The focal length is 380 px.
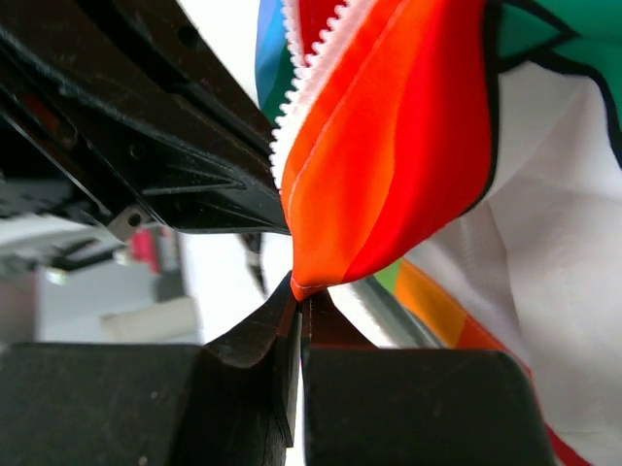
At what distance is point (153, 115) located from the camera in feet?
0.394

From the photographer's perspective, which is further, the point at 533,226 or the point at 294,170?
the point at 533,226

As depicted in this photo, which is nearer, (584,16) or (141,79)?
(584,16)

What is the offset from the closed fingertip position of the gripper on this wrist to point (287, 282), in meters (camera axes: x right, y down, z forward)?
(-0.005, -0.002, -0.023)

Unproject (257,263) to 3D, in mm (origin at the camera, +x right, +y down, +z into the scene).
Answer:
(-63, 33, 382)

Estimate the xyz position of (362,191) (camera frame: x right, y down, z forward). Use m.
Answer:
(0.010, -0.009, 0.092)

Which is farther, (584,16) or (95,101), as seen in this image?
(95,101)

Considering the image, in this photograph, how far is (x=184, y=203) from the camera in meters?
0.163

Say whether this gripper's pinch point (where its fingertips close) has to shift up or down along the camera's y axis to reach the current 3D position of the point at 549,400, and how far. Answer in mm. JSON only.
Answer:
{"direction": "down", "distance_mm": 37}

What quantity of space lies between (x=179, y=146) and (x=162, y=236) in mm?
1240

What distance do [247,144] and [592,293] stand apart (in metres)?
0.114

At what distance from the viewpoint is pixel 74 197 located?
16.7cm

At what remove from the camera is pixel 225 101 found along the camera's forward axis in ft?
0.420

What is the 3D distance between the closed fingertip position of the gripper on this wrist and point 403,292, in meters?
0.055

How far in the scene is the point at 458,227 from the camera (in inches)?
5.67

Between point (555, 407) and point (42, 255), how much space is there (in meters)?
0.939

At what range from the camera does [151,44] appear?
4.80 inches

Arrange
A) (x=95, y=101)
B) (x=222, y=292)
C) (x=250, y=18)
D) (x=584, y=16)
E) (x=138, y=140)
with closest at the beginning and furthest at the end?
(x=584, y=16)
(x=95, y=101)
(x=138, y=140)
(x=250, y=18)
(x=222, y=292)

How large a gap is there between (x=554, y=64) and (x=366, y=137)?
0.056 metres

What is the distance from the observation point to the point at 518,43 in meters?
0.094

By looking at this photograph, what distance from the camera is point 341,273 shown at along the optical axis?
103mm

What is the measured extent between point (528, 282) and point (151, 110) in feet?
0.435

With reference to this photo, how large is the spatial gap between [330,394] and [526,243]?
0.362 ft

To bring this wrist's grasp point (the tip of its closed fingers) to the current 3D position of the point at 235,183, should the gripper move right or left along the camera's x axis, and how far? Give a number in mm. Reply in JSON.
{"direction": "left", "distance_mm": 24}

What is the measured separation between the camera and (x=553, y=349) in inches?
4.71

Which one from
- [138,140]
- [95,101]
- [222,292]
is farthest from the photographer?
[222,292]

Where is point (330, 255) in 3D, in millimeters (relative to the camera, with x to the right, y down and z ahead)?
(3, 7, 102)
